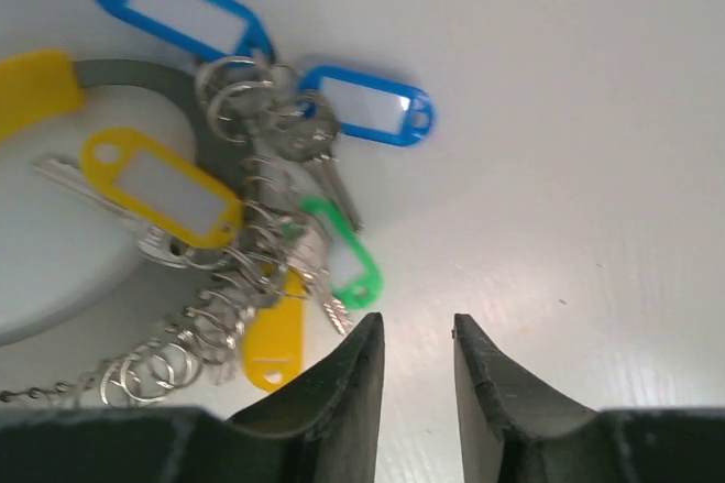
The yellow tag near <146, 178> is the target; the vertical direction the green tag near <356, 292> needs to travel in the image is up.
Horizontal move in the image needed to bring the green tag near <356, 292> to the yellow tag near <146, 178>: left.
